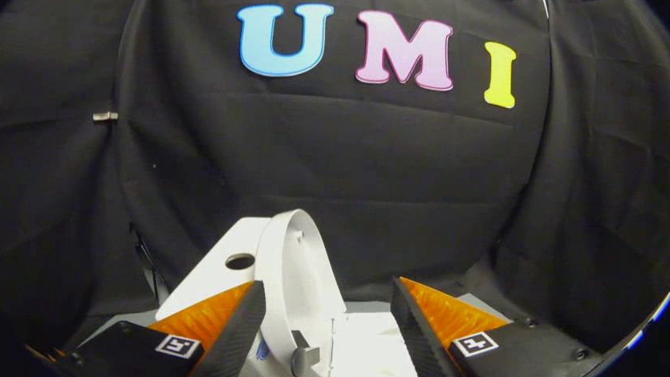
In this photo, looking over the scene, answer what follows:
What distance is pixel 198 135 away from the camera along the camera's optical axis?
797 mm

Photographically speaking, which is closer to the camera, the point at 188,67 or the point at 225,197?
the point at 188,67

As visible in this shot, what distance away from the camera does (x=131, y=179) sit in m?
0.783

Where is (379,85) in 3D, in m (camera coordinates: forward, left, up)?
(0.799, -0.150, 0.389)

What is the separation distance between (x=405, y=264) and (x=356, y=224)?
0.353 meters

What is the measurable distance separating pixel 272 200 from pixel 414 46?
81.2cm

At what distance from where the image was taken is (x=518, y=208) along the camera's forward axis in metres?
1.079

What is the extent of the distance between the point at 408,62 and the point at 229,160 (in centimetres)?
72.1

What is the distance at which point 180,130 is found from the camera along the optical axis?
0.788 metres

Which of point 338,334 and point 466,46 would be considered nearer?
point 338,334

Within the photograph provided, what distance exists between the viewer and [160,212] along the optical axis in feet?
2.889

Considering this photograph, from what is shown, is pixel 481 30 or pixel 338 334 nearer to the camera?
pixel 338 334

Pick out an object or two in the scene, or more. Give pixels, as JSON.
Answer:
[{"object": "white toilet", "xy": [373, 357]}, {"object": "small square marker", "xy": [178, 346]}, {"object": "tank", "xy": [213, 273]}]

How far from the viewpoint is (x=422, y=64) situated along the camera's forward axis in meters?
0.785

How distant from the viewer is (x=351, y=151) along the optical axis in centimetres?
87.0

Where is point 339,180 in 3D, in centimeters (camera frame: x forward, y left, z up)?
(90.8, -1.7, 3.0)

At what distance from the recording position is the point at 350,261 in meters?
1.065

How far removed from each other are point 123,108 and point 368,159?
0.947 meters
